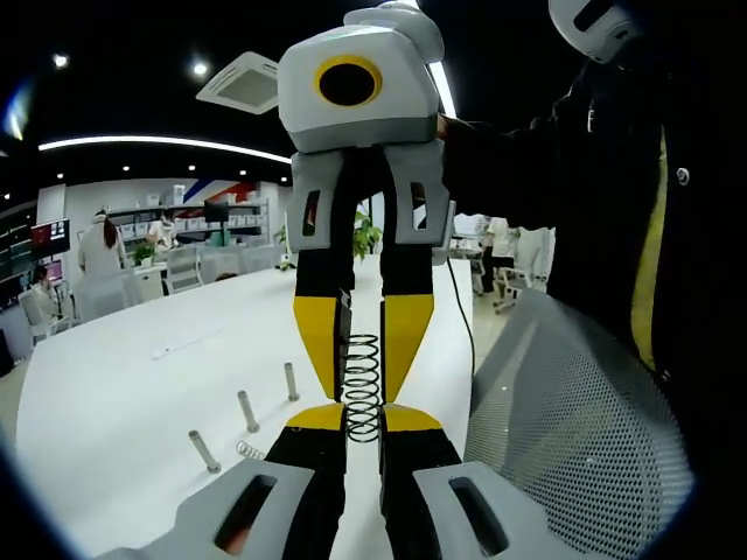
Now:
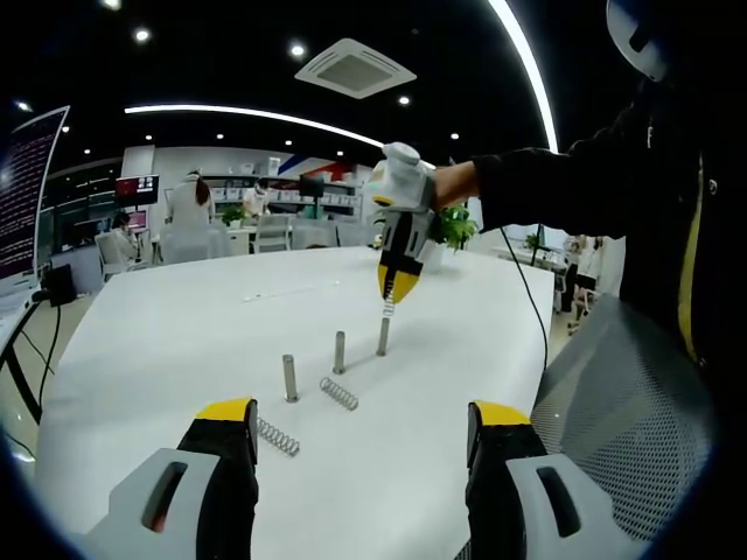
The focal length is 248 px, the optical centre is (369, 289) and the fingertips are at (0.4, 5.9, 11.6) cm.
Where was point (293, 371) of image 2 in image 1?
[204, 444]
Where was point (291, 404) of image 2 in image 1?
[214, 475]
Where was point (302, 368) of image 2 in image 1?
[218, 433]
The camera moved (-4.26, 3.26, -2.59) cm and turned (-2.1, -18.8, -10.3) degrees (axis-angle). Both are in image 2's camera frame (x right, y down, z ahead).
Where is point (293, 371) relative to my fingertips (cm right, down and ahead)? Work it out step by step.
Same point in image 1: (204, 444)
Lens distortion: too large to triangulate
Estimated depth: about 24.2 cm
Right of the camera: about -8.0 cm
Down from the camera: about 8.6 cm
Offset = (right, down, depth) - fingertips = (-8.0, 8.6, 24.2) - (0.4, 5.9, 11.6) = (-8.4, 2.7, 12.6) cm
Between the fingers? no
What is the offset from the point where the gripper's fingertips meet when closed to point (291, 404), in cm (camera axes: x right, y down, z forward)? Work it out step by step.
Same point in image 1: (214, 475)
Lens distortion: too large to triangulate
Estimated depth: about 24.6 cm
Right of the camera: about -8.7 cm
Down from the camera: about 12.8 cm
Offset = (right, down, depth) - fingertips = (-8.7, 12.8, 24.6) - (0.4, 5.9, 11.6) = (-9.1, 6.9, 13.0) cm
Between the fingers? no
